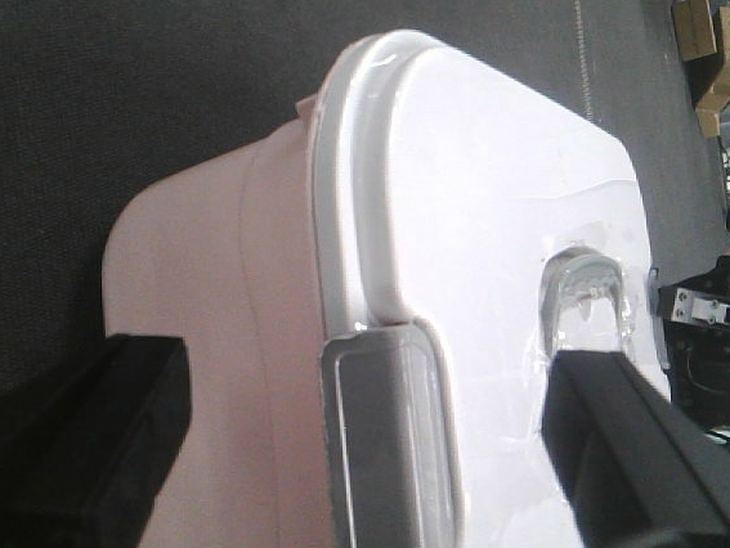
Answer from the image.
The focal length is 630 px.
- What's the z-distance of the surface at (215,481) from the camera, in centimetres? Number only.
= 20.1
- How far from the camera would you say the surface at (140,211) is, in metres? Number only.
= 0.234
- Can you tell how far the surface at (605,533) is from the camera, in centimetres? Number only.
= 8.6
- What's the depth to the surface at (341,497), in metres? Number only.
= 0.145
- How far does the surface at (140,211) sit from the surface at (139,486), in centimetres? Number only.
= 15.9
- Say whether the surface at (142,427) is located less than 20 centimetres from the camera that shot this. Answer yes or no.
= Yes
